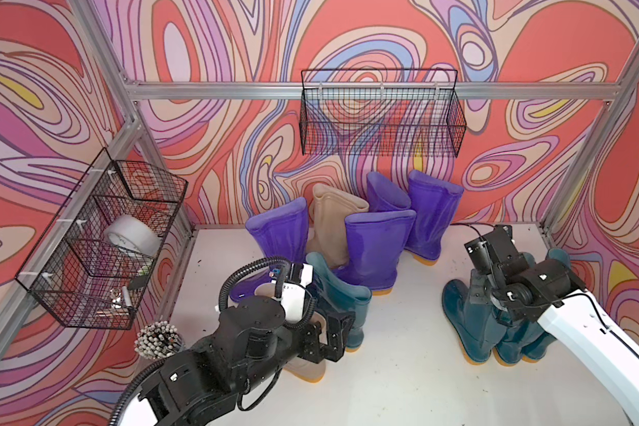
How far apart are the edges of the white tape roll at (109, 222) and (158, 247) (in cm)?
11.5
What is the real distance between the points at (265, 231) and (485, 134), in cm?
64.5
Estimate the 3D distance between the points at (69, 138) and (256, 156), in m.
0.44
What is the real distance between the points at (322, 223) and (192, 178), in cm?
44.3
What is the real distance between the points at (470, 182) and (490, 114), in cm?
22.1
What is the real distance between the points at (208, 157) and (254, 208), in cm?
21.1
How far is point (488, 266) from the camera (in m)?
0.58
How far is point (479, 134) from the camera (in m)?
1.03
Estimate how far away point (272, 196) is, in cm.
118.0
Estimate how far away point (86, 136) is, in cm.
79.7
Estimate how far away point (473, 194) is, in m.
1.18
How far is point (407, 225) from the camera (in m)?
0.91
